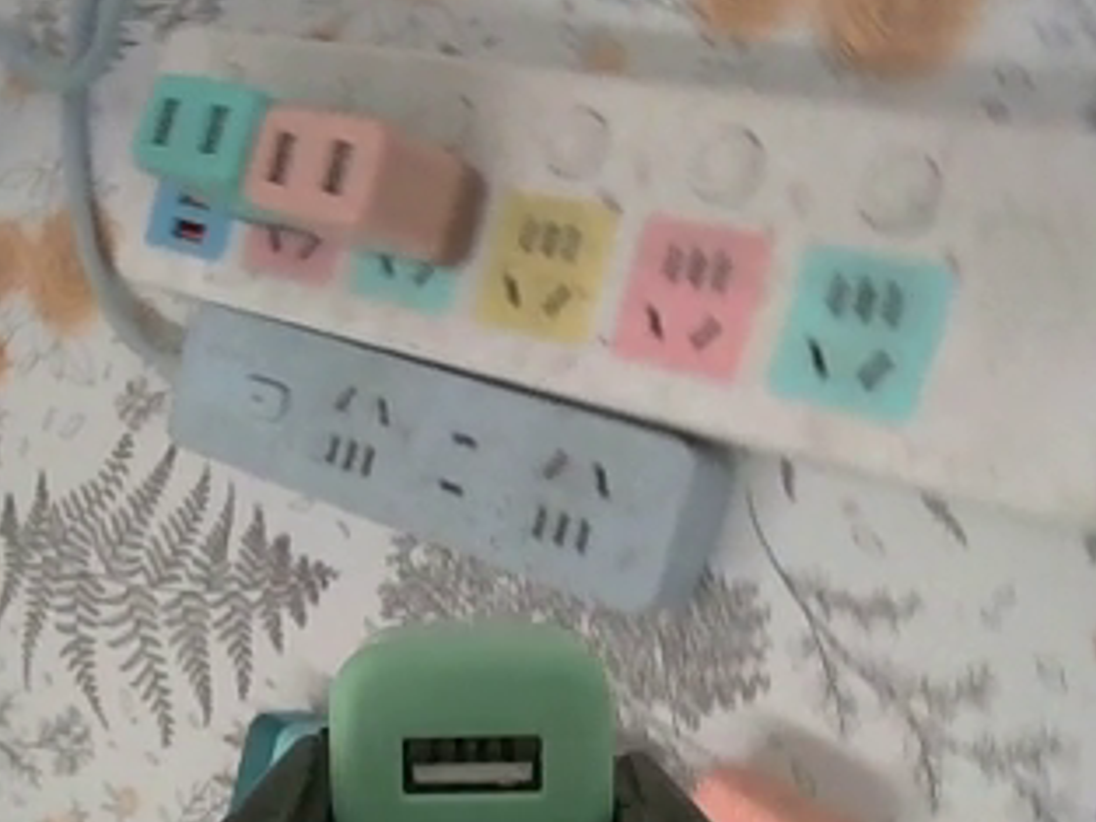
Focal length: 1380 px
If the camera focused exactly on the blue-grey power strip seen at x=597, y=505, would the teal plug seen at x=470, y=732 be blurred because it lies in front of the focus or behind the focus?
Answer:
In front of the focus
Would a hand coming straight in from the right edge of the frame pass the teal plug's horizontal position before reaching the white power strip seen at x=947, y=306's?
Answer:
No
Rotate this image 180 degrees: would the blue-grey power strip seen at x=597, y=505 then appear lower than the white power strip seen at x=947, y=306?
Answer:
No
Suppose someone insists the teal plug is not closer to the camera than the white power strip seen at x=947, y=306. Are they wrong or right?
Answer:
Wrong
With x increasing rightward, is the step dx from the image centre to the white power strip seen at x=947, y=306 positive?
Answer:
Yes
